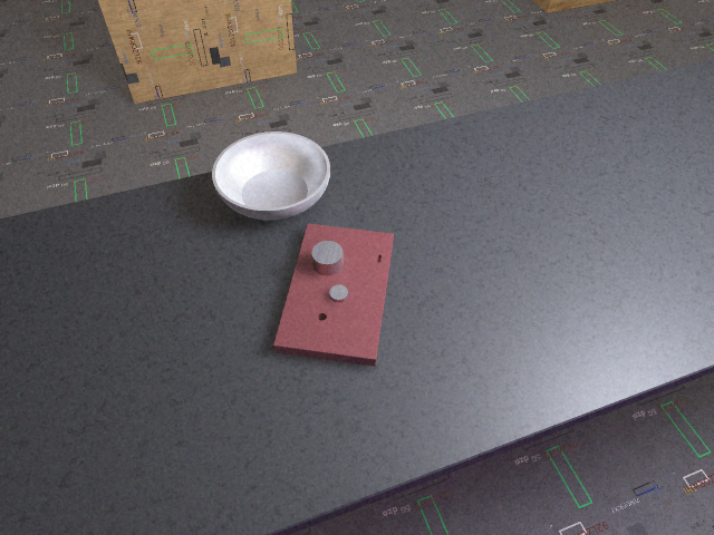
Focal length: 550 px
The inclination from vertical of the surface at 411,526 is 90°.
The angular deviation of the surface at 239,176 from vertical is 51°.
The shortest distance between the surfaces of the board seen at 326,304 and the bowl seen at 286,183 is 1.8 cm.
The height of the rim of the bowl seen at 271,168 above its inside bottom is 4.8 cm.
